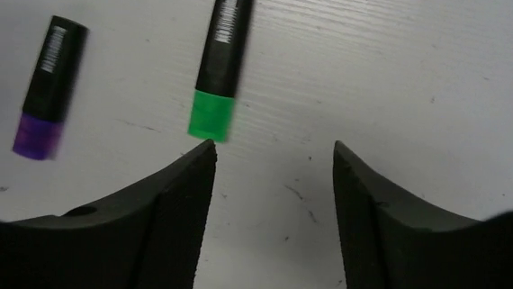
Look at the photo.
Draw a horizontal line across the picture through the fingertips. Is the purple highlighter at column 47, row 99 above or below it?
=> above
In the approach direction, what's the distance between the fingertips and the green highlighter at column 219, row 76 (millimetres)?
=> 81mm
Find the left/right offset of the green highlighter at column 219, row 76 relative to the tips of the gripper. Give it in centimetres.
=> 3.9cm to the left
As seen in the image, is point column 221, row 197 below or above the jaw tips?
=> below
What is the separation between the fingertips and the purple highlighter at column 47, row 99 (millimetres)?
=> 192mm
